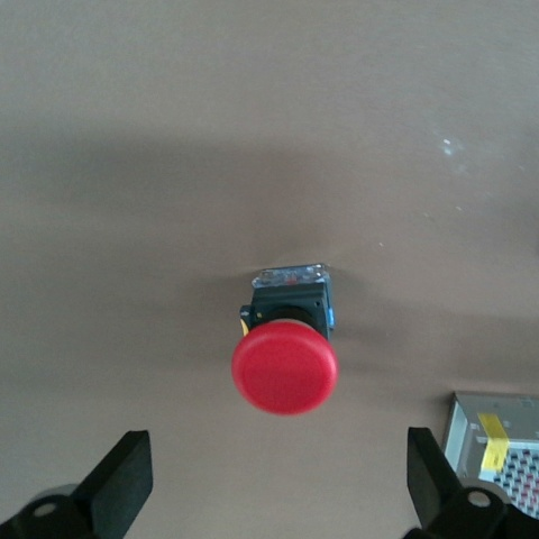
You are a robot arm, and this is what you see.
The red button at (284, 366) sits 3.2 cm from the gripper's fingertips.
